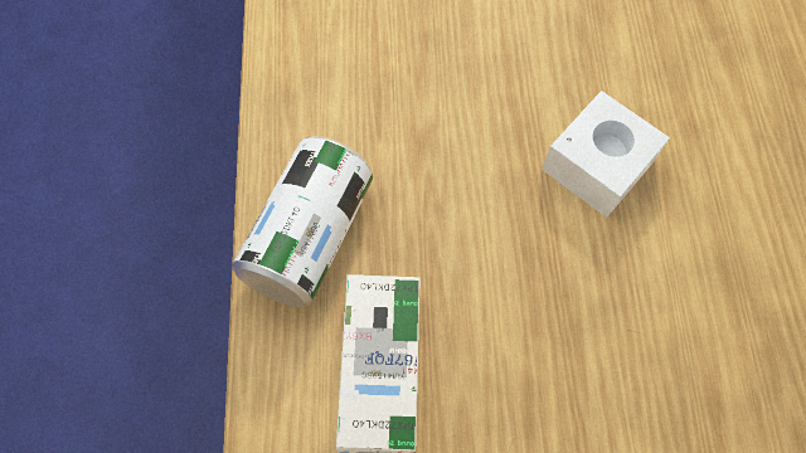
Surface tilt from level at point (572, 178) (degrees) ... 90°
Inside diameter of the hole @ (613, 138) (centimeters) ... 3 cm
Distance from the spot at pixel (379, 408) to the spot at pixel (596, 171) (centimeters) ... 25 cm
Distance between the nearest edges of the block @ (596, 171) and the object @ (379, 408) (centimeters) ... 15 cm
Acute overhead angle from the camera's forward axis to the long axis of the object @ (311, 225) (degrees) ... 20°
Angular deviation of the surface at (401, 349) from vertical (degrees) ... 90°
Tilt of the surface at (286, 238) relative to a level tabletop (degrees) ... 5°
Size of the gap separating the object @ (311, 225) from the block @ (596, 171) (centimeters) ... 15 cm
